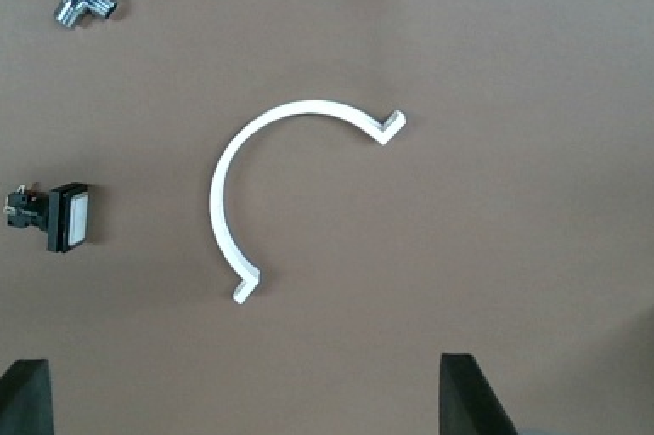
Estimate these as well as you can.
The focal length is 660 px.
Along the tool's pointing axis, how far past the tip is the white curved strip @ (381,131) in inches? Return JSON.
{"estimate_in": 13.9}
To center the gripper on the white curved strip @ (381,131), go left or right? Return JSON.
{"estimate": "right"}
